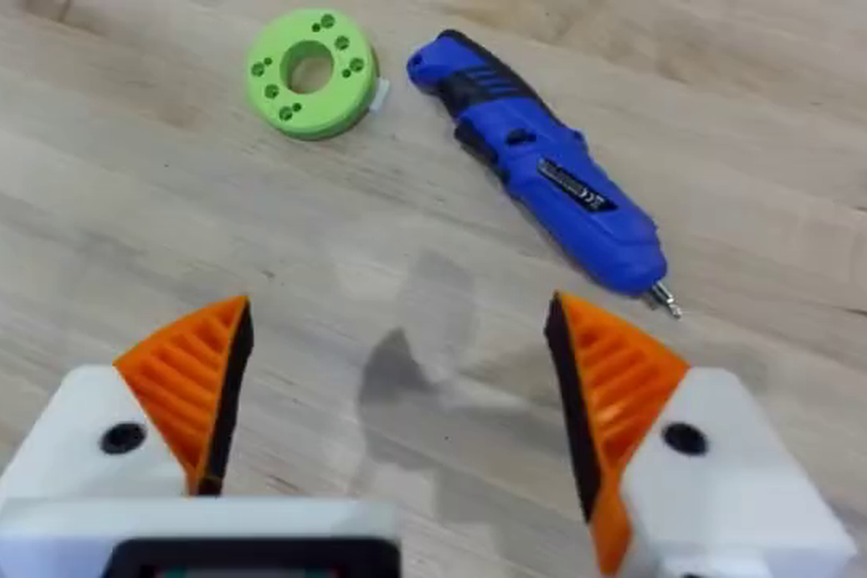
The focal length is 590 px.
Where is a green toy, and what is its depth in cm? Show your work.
Location: (309, 32)
Edges: (248, 78), (376, 70)
Size in pixels = sqrt((376 - 248)^2 + (78 - 70)^2) = 128 px
Physical size: about 8.8 cm
Distance = focal length * physical size / size in pixels = 590 * 8.8 / 128 = 40.6 cm
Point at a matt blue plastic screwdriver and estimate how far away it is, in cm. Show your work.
Location: (530, 146)
Edges: (429, 44), (672, 294)
Size in pixels = sqrt((672 - 429)^2 + (294 - 44)^2) = 349 px
Physical size: about 21.7 cm
Distance = focal length * physical size / size in pixels = 590 * 21.7 / 349 = 36.7 cm
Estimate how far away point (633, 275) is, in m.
0.328
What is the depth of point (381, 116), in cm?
40.5
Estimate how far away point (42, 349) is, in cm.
42.6
